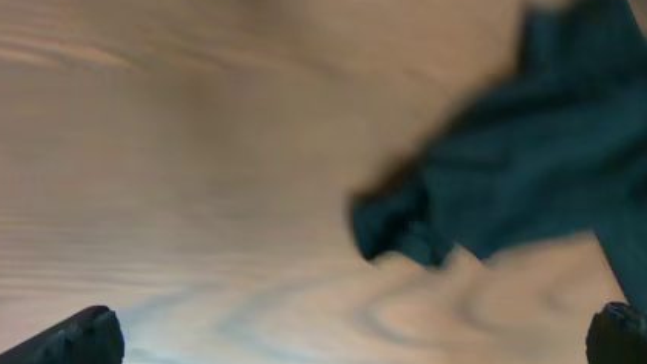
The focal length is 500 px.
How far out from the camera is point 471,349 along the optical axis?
1.510ft

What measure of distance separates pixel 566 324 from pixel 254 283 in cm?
31.0

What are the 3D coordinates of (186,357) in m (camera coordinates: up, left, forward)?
(-0.136, 0.106, 0.404)

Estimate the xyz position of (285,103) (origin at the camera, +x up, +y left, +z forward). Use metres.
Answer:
(0.070, 0.033, 0.443)

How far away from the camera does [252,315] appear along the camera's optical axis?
41.9 centimetres

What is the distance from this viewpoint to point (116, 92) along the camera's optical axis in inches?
16.19

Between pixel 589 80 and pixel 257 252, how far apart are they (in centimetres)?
39.1

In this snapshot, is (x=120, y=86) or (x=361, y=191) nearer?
(x=120, y=86)

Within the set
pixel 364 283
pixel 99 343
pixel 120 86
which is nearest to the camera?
pixel 99 343

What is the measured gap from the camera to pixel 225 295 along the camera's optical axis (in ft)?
1.362

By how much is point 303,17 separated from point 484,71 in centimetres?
19.1

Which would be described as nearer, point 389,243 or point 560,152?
point 389,243

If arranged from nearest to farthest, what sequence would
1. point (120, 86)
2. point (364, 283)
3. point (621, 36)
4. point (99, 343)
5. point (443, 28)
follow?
point (99, 343)
point (120, 86)
point (364, 283)
point (443, 28)
point (621, 36)

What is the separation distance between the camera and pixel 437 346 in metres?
0.453

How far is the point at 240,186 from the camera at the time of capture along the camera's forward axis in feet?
1.399

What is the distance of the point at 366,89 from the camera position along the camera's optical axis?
462 mm

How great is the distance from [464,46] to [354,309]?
0.914ft

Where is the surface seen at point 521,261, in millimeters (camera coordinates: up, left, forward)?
(-78, -195, 482)

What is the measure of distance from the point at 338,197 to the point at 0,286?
26.3 centimetres

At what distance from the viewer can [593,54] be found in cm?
51.9

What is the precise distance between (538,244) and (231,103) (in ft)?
1.070

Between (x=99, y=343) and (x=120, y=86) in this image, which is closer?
(x=99, y=343)

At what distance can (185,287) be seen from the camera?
409 millimetres
